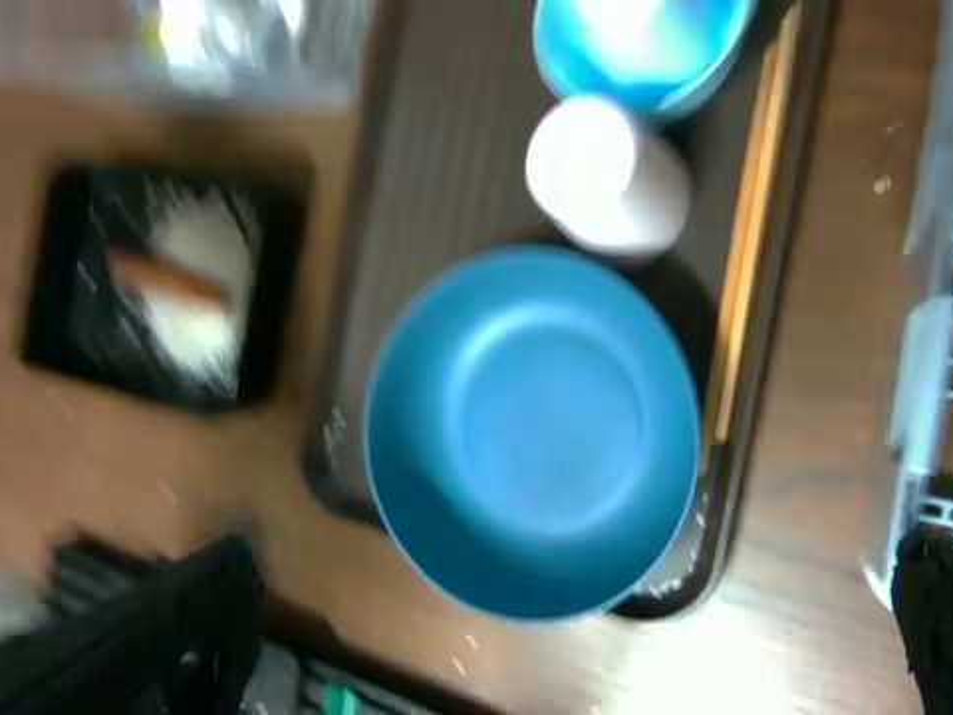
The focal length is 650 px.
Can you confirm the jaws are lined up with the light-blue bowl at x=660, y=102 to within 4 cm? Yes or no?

No.

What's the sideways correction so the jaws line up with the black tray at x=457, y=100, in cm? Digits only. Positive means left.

7

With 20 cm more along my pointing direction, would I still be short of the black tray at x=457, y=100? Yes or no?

Yes.

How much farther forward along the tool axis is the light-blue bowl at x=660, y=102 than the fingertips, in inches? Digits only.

12

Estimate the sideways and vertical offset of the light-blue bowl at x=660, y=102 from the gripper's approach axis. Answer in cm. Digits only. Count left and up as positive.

[-5, 5]

